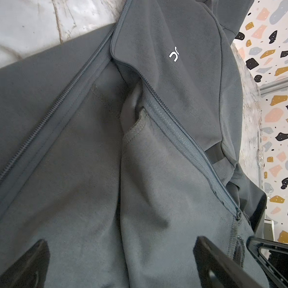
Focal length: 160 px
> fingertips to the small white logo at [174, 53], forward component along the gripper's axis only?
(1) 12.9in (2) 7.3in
(2)
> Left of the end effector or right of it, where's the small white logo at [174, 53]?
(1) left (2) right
(2)
